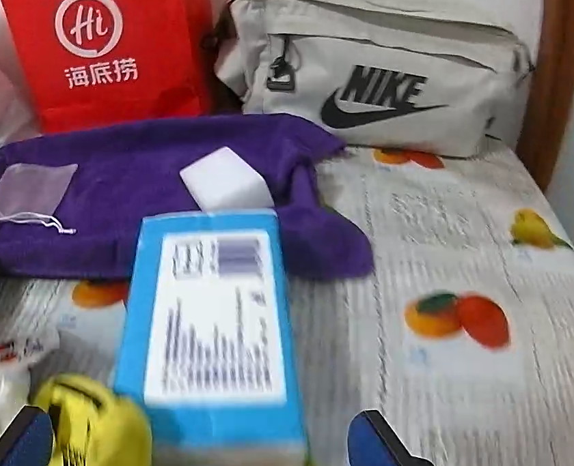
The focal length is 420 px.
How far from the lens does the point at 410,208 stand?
0.391m

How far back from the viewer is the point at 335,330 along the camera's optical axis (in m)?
0.275

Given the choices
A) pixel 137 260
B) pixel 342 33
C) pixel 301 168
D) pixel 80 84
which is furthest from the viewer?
pixel 80 84

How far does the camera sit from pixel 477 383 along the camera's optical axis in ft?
0.800

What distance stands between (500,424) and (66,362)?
0.946ft

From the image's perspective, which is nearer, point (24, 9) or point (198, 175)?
point (198, 175)

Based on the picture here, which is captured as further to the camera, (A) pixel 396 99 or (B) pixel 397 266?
(A) pixel 396 99

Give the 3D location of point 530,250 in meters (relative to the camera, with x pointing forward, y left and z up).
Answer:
(0.353, -0.234, -0.007)

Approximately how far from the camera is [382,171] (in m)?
0.438

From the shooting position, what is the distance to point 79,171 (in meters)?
0.418

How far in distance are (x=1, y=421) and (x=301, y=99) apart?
1.325 feet

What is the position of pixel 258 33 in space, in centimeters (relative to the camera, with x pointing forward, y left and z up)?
(43.2, 2.2, 22.3)

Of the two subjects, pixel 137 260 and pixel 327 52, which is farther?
pixel 327 52

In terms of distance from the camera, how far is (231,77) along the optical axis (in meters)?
0.469

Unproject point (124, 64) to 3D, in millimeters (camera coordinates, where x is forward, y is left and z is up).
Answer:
(433, 175, 201)

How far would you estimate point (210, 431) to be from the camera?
0.160 meters

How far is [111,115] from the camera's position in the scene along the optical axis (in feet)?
1.552

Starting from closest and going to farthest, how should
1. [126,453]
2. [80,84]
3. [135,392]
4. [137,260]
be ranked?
1. [126,453]
2. [135,392]
3. [137,260]
4. [80,84]

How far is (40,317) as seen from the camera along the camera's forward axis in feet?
0.885

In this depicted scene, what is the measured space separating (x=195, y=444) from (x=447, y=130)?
0.425 m

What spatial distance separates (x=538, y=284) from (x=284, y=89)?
31.5 centimetres

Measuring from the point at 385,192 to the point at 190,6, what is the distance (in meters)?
0.288

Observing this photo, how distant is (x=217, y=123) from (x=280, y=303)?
0.287 m
